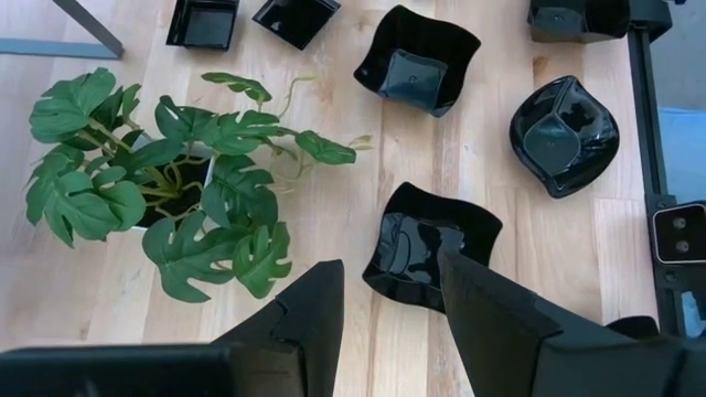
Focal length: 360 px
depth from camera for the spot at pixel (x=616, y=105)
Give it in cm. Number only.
32.6
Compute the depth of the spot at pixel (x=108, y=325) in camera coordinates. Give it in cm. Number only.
29.2
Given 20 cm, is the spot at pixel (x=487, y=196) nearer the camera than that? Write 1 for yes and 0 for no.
0
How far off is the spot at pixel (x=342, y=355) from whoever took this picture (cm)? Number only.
28.2
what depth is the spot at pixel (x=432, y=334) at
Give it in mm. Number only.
284
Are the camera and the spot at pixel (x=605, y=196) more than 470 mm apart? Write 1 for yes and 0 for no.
0
